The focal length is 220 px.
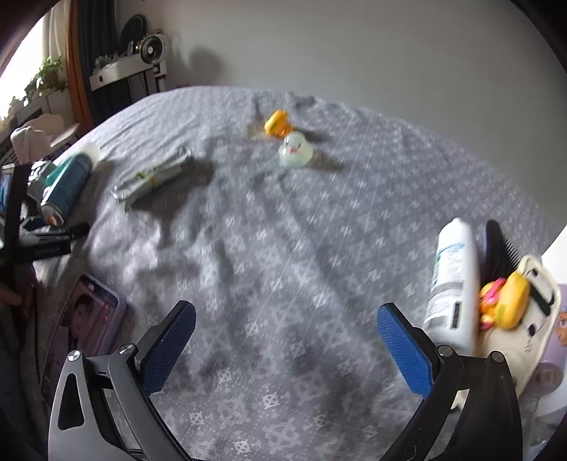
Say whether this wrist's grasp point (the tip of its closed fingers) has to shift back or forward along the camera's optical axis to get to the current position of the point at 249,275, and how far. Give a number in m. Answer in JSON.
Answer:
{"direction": "forward", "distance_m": 0.050}

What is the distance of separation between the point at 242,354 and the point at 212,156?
0.247m

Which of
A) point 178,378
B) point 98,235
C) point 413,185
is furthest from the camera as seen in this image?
point 413,185

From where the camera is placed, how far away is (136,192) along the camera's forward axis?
211mm

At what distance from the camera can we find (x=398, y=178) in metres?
0.253

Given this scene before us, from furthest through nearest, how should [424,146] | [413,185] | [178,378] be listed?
[424,146] → [413,185] → [178,378]

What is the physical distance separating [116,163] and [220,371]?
0.355m

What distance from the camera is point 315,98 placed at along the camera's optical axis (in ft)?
1.355

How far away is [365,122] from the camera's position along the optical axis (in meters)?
0.347

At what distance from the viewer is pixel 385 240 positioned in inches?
7.80

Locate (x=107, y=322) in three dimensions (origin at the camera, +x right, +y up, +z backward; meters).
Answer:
(-0.151, -0.065, -0.137)

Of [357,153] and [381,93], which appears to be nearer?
[357,153]

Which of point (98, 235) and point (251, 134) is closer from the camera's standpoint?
point (98, 235)

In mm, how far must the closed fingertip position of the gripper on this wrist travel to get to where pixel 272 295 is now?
41

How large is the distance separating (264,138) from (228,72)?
40.27 inches

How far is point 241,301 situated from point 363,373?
0.107 metres

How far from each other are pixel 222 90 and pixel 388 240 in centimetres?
53.2

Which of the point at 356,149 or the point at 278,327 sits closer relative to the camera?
the point at 278,327

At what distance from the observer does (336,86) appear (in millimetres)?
780

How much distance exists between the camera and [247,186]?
24.0 centimetres

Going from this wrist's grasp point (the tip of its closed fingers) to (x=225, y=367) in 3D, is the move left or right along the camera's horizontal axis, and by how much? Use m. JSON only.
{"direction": "left", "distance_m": 0.041}

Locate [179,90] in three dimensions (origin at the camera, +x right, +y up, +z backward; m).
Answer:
(-0.313, 0.474, -0.492)

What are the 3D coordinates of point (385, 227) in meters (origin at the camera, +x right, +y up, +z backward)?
(0.104, 0.019, -0.207)

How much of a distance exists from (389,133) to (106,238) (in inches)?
17.92

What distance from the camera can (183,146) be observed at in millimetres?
286

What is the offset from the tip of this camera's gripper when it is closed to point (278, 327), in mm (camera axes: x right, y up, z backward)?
(-4, -23, -27)

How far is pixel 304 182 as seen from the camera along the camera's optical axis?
0.809 feet
